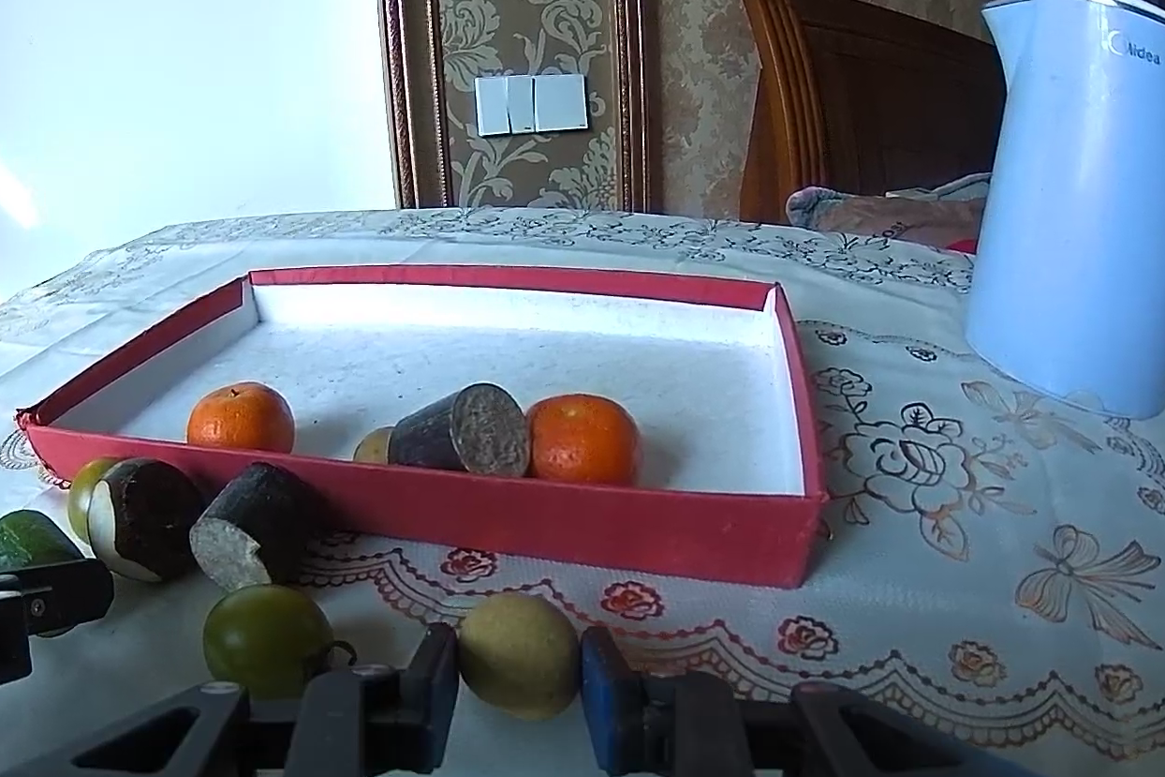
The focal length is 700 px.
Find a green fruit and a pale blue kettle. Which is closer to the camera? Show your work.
Green fruit: pixel (520, 648), depth ≈ 13.3 cm
Pale blue kettle: pixel (1087, 284), depth ≈ 26.7 cm
Depths: 13.3 < 26.7
Closer to the camera: green fruit
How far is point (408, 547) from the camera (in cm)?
22.8
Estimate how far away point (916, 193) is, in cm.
115.5
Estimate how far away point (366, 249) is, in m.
0.558
